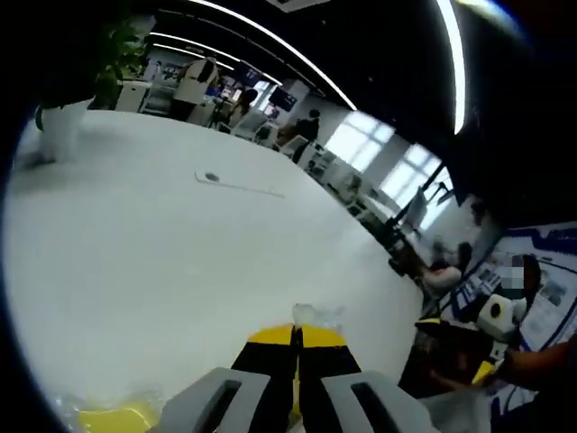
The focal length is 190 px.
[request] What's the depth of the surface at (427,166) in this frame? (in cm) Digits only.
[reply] 334
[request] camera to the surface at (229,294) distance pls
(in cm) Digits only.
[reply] 23
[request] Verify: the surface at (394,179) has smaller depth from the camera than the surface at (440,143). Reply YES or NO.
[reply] NO
